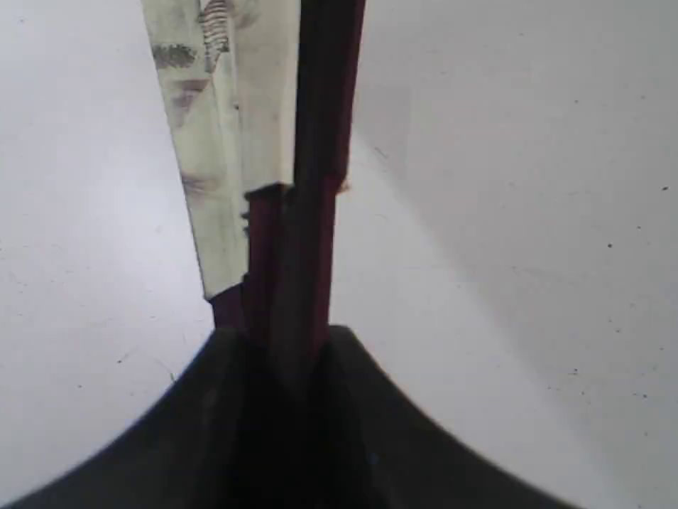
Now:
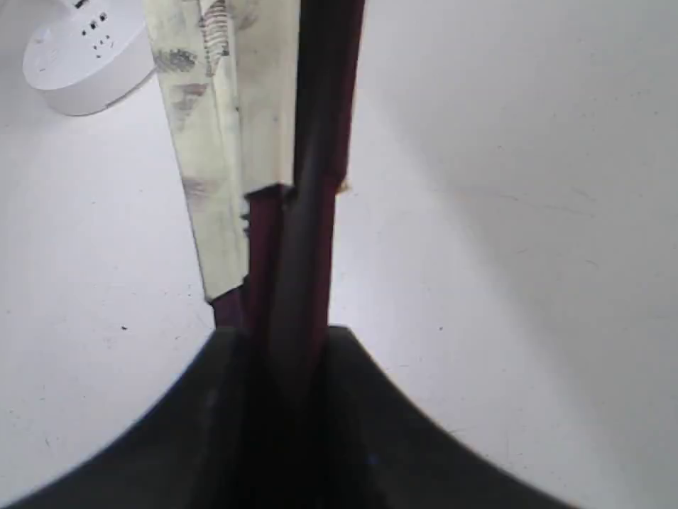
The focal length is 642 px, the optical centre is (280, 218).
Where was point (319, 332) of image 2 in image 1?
on the gripper
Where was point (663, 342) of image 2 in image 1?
[431, 288]
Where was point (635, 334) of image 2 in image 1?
[410, 281]
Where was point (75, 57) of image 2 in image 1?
out of view
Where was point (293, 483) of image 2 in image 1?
on the gripper
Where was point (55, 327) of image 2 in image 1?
out of view
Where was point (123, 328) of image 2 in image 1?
out of view
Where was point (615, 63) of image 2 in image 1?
[409, 20]
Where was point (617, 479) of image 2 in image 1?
hidden
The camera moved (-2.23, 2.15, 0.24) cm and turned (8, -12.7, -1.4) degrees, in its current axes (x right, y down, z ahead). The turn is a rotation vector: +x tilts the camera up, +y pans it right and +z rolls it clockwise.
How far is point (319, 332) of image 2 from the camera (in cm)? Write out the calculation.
Same point in image 1: it moves with the camera, so can't triangulate
Estimated depth ≈ 10.9 cm
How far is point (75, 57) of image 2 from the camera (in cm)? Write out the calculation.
Same point in image 1: out of view, so can't triangulate
Estimated depth ≈ 50.3 cm
